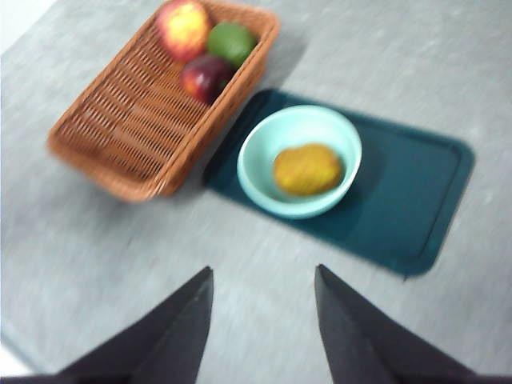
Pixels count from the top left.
Right or left: which way to slide the gripper toward the basket near (x=134, y=132)? Reply in plain English.
Left, as far as I can tell.
Is the dark teal tray near (x=392, y=219) left or right of the robot hand? Reply in plain English.
Right, I think.
gap between jaw tips and the bowl near (x=298, y=126)? Reply in plain English.
29.2 cm in a straight line.
Quick one: depth of the basket near (x=134, y=132)? Reply in plain English.
It's roughly 49.0 cm from the lens.
How much reach is still needed along the approach axis to get level with the dark teal tray near (x=392, y=219)? Reply in plain English.
22.3 cm or so.
